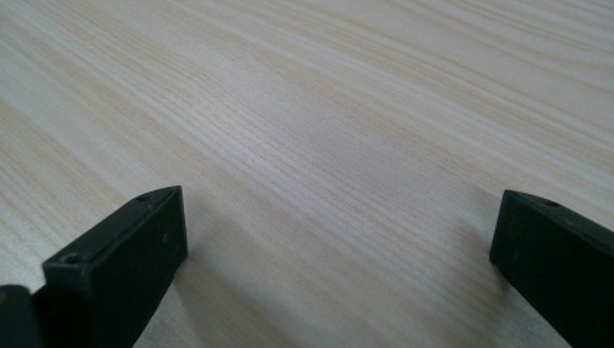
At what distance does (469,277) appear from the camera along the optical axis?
95 mm

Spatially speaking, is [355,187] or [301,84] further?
[301,84]

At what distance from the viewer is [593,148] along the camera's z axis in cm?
11.4

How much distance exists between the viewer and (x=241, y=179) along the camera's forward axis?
10.9 centimetres

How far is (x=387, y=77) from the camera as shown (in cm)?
13.0

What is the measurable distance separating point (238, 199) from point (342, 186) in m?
0.04

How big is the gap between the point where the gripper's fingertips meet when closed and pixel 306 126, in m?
0.03

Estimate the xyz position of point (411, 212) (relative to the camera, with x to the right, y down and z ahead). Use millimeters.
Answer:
(35, 13, 104)

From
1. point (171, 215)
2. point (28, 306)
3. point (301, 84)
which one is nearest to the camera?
point (28, 306)

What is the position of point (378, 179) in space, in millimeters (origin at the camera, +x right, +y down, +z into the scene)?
(25, 2, 109)

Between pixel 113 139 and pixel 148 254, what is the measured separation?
0.230 ft

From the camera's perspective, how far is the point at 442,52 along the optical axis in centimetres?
13.7

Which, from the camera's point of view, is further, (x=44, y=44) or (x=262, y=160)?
(x=44, y=44)

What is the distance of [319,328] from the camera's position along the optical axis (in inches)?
3.48

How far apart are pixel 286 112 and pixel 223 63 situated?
0.124 feet

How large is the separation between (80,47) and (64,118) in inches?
1.54

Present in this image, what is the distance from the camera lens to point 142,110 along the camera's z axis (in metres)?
0.12

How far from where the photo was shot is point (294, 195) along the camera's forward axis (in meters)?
0.11

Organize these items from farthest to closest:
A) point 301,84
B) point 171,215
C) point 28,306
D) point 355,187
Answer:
point 301,84 → point 355,187 → point 171,215 → point 28,306

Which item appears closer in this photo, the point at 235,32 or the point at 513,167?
the point at 513,167

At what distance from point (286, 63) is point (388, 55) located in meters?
0.04

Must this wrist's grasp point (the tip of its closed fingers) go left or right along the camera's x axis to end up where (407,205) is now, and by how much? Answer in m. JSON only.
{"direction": "right", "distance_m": 0.025}

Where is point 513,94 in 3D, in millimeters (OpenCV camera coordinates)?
(84, -32, 126)

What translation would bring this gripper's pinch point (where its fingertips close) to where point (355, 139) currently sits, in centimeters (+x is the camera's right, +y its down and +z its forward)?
(0.9, -1.9, 0.4)

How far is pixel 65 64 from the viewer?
0.13 meters

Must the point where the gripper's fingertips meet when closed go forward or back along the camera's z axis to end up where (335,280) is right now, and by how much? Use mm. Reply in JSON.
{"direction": "back", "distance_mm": 18}

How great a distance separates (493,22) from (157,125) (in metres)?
0.15
